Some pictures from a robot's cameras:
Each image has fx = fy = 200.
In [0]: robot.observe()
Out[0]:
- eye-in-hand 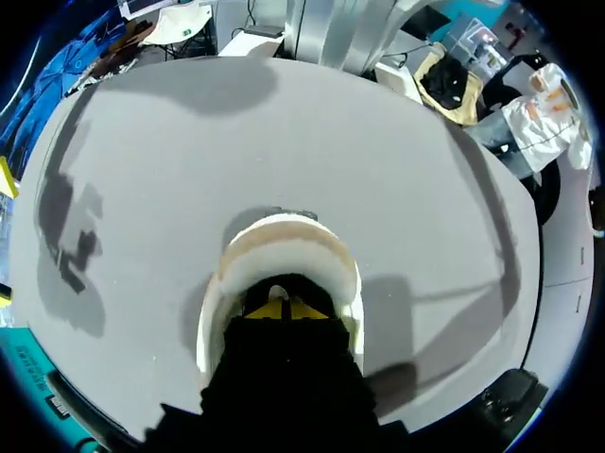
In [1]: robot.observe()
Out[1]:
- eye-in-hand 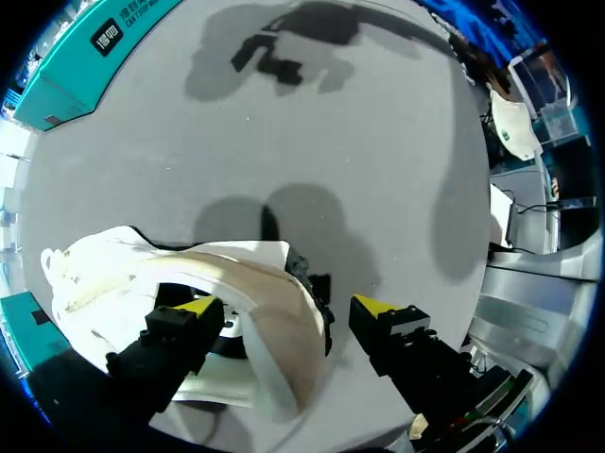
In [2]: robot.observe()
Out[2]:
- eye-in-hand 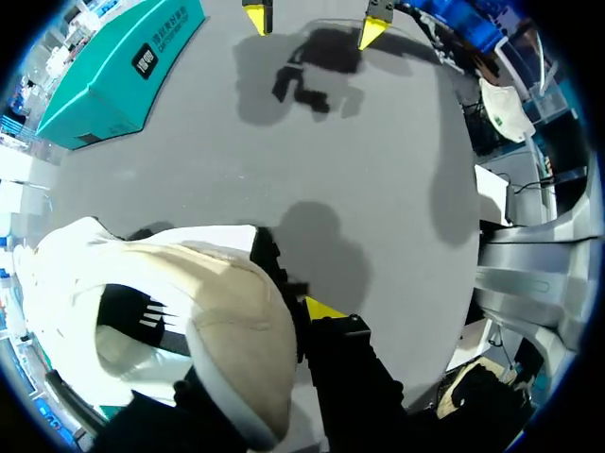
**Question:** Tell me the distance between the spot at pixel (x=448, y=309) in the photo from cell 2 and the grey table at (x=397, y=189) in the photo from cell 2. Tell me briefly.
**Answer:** 23 cm

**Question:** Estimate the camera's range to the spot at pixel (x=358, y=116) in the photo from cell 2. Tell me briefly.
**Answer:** Somewhere near 25 cm.

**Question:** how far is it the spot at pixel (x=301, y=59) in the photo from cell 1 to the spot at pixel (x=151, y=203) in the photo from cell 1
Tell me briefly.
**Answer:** Estimated: 22 cm.

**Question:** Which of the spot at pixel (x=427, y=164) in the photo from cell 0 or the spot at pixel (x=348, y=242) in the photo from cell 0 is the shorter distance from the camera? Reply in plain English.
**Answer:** The spot at pixel (x=348, y=242) in the photo from cell 0, I think.

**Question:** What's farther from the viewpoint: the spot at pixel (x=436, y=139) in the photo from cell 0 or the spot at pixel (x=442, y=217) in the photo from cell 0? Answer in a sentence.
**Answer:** The spot at pixel (x=436, y=139) in the photo from cell 0 is deeper.

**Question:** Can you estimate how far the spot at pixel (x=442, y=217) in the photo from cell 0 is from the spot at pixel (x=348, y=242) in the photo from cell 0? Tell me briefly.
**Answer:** Just about 14 cm.

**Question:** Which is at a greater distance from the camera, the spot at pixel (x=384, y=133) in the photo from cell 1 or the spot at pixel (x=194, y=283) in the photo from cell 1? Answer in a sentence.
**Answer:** It would be the spot at pixel (x=384, y=133) in the photo from cell 1.

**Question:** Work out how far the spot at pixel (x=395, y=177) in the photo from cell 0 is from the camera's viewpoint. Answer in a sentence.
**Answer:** I'd estimate 20 cm.

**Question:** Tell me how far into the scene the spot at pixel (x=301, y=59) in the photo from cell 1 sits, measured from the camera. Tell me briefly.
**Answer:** Somewhere near 17 cm.

